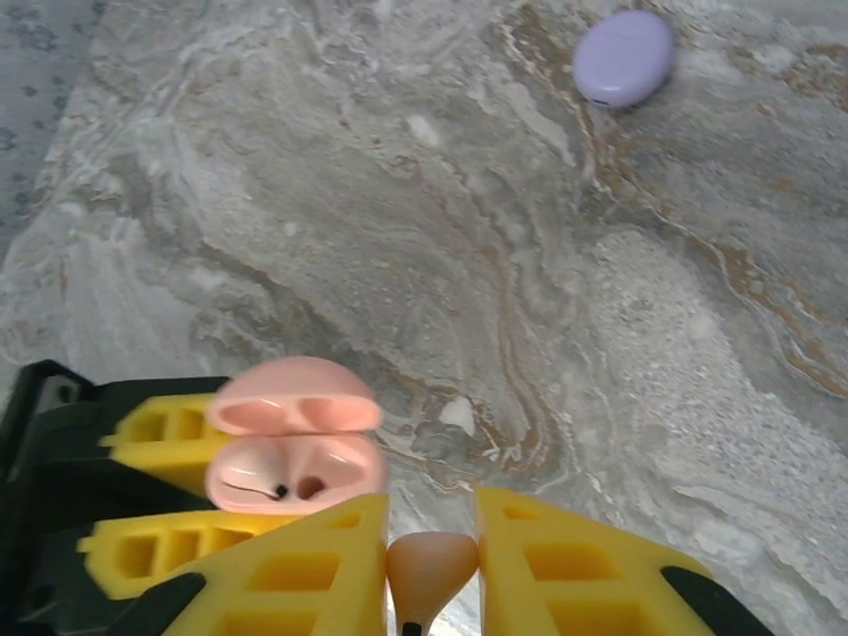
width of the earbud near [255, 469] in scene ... 1.6 centimetres
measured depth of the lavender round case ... 25.9 centimetres
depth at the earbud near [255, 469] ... 13.7 centimetres
